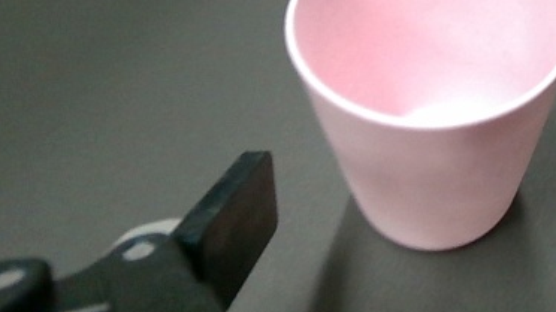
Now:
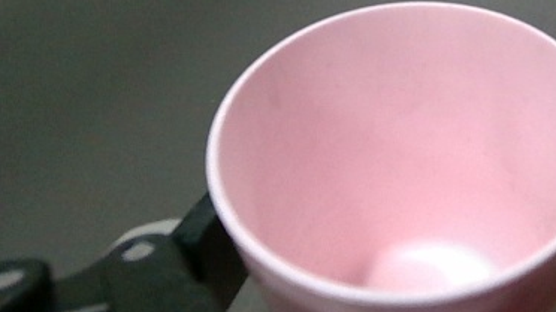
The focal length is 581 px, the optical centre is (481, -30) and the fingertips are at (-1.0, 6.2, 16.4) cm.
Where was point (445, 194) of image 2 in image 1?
[457, 73]
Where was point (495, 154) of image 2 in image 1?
[496, 43]
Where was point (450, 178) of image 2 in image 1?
[461, 61]
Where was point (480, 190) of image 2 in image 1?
[484, 71]
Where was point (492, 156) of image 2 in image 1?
[494, 44]
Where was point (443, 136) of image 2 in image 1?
[456, 28]
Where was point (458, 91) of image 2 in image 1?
out of view
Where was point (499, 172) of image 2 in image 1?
[499, 57]
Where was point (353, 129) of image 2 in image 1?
[387, 18]
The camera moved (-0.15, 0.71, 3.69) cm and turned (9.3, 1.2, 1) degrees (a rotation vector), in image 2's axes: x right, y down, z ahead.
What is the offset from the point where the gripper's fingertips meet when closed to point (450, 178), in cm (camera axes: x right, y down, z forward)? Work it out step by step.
In image 1: (461, 61)
Lens distortion: small, but the point shifts too little to triangulate reliably
Depth by eye ≈ 15.8 cm
Right of the camera = (x - centre x) × depth / focal length = (450 - 481) × 15.8 / 581 = -0.8 cm
Down from the camera = (y - centre y) × depth / focal length = (178 - (-30)) × 15.8 / 581 = 5.7 cm
From the fingertips = (right, down, depth) - fingertips = (-0.8, 5.7, 15.8) - (-1.0, 6.2, 16.4) = (0.2, -0.5, -0.6) cm
Would the fingertips close on that exact spot? yes
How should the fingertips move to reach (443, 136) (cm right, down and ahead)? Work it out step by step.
In image 1: (456, 28)
Lens distortion: small
With the camera's turn undone = (456, 28) rotated by (-9.3, -1.2, -1) degrees = (445, 126)
Parallax in y = 126 - 136 = -10 px
Pixels from centre = 126 - (-30) = 156 px
Depth = (focal length × move down - pixels from centre × move ahead) / parallax = (581 × 0.71 - 156 × 3.69) / (-10) = (412.51 - 575.64) / (-10) = -163.13 / (-10) = 16.3 cm
Right of the camera = (x - centre x) × depth / focal length = (443 - 481) × 16.3 / 581 = -1.1 cm
Down from the camera = (y - centre y) × depth / focal length = (136 - (-30)) × 16.3 / 581 = 4.7 cm
From the fingertips = (right, down, depth) - fingertips = (-1.1, 4.7, 16.3) - (-1.0, 6.2, 16.4) = (-0.1, -1.5, -0.1) cm
Would the fingertips close on that exact spot? maybe
